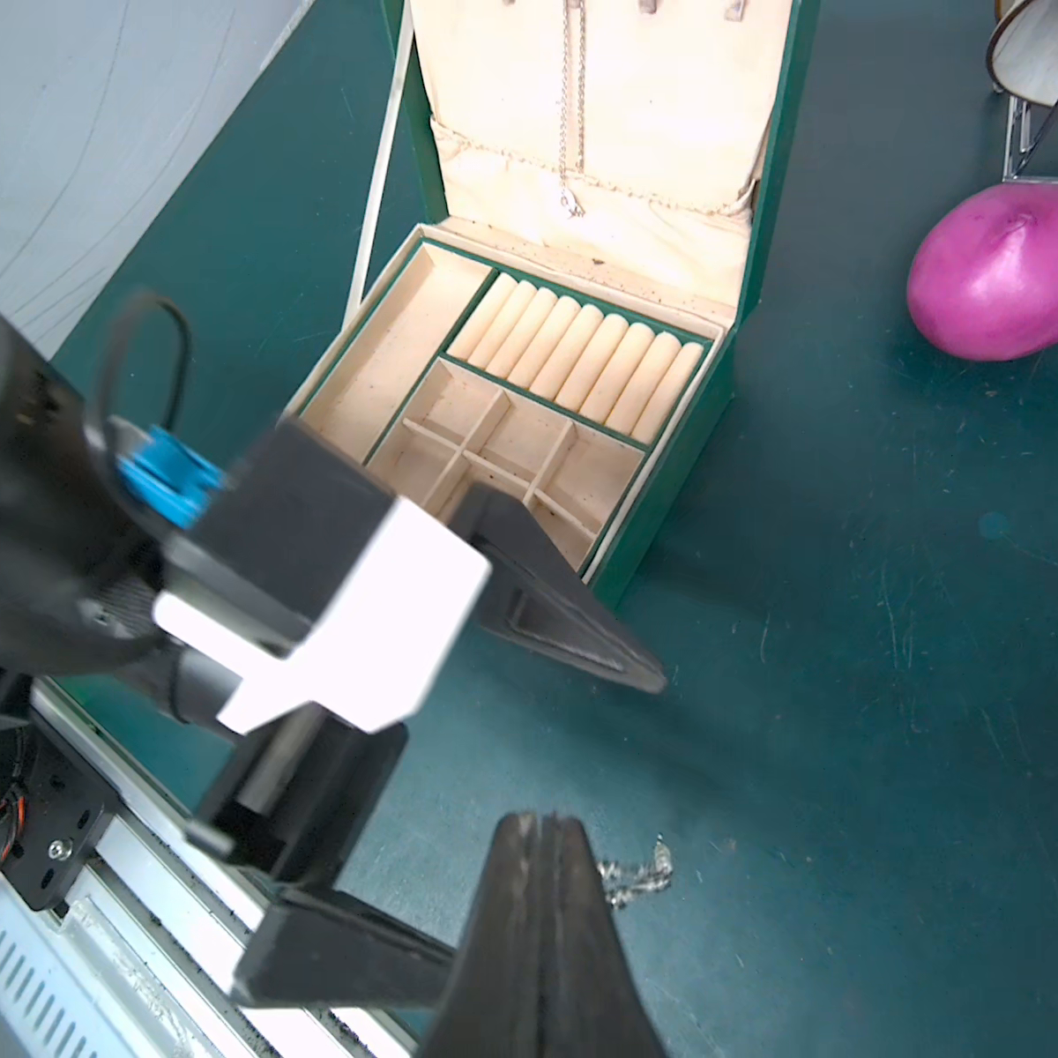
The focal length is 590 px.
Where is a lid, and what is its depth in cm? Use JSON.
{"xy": [617, 108], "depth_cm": 30.1}
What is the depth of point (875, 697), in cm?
29.3
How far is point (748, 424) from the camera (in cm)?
36.3
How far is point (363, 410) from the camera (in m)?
0.38
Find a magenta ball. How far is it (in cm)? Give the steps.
Pixel: (1011, 273)
Edges: (973, 195), (1048, 345)
Span in pixels = sqrt((1048 - 973)^2 + (345 - 195)^2) = 168 px
Actual span ≈ 7.9 cm
Depth = focal length * actual span / span in pixels = 590 * 7.9 / 168 = 27.7 cm
